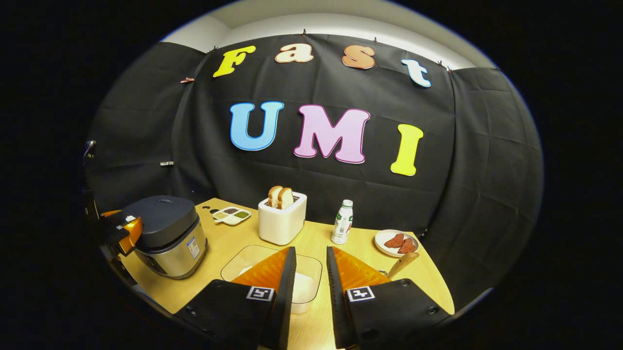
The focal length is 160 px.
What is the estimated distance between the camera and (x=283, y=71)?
69.3 cm

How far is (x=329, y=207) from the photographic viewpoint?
0.81 m

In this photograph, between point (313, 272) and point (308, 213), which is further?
point (308, 213)

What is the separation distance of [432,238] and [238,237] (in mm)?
1098

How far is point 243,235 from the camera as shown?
52.4 centimetres

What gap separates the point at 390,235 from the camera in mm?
599

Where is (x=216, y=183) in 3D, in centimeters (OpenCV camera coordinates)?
(-55.6, 3.0, 78.5)

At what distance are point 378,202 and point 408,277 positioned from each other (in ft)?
1.63

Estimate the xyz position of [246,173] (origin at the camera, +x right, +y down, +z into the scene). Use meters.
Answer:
(-0.367, -0.032, 0.813)

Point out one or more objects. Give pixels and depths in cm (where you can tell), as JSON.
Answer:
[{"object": "wooden table", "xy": [233, 243], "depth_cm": 45.9}, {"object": "rice cooker", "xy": [165, 233]}, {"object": "divided condiment dish", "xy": [231, 215], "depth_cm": 62.7}, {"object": "clear rice dish", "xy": [305, 280]}, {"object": "small bottle", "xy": [343, 220], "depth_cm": 53.6}]

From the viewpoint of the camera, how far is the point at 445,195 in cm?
70.6

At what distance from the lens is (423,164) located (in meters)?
0.72

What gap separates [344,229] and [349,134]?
0.50m

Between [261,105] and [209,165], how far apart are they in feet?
1.58

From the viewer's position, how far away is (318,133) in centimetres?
74.5

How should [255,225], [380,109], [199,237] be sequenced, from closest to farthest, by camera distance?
[199,237]
[255,225]
[380,109]

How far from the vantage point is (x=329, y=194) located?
793mm

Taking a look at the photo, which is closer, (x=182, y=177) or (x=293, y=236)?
(x=293, y=236)
